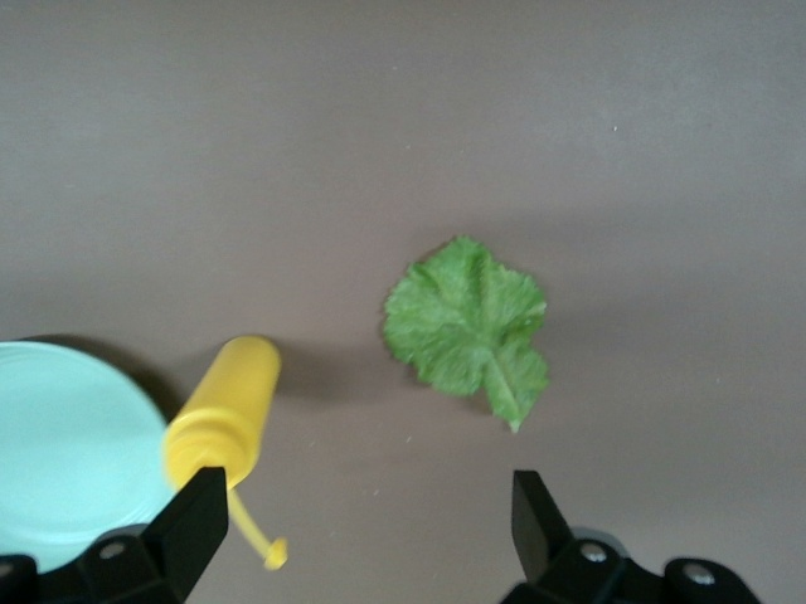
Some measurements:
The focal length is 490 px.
First claim: the leaf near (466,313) is closer to the camera than the yellow squeeze bottle near (217,430). Second claim: the yellow squeeze bottle near (217,430) is closer to the camera than the leaf. Which should be accepted, the first claim or the second claim?
the second claim
If the picture were flipped upside down, would the yellow squeeze bottle near (217,430) be below the leaf?
no
If the picture were reflected across its vertical centre line, is the leaf then to the right or left of the yellow squeeze bottle near (217,430)?
left
If someone wrongly assumed the leaf and the yellow squeeze bottle near (217,430) were equally far from the camera, would they overestimate or underestimate how big the yellow squeeze bottle near (217,430) is compared with the leaf?
overestimate
I want a half-size crop that includes the yellow squeeze bottle near (217,430). Which half do I discard, left or right?
right
From the camera's view, is it false that the leaf is to the left of the gripper?
yes
